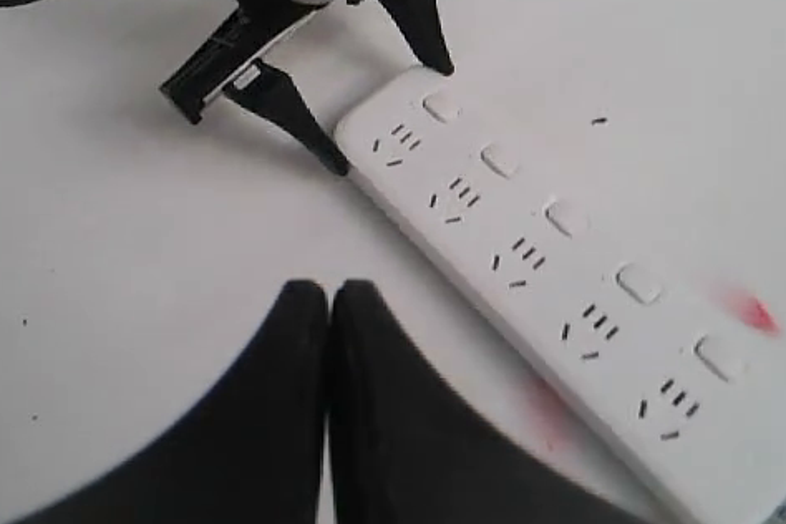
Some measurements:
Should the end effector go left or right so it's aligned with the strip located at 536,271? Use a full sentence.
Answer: The side of the gripper that the strip located at 536,271 is on is the right.
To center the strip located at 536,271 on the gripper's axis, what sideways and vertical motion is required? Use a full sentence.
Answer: To center the strip located at 536,271 on the tool axis, the gripper moves 0.100 m to the right and 0.108 m down.
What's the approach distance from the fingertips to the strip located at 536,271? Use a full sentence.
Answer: Along the tool axis, the strip located at 536,271 sits beyond the tool tip by 0.229 m.
